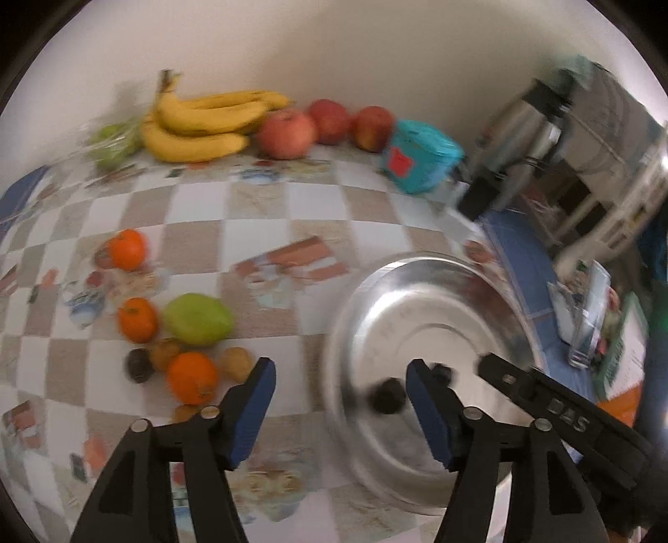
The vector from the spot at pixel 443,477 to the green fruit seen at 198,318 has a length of 23.4 centimetres.
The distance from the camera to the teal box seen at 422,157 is 27.9 centimetres.
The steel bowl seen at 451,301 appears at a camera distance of 25.5 centimetres.
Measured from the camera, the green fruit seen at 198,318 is 15.8 centimetres away.
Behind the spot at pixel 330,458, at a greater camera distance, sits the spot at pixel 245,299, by 4.4 centimetres.
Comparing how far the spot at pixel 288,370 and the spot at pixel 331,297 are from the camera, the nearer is the spot at pixel 288,370.
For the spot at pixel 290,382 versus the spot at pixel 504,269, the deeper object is the spot at pixel 504,269.
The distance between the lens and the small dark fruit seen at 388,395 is 18.0 centimetres.
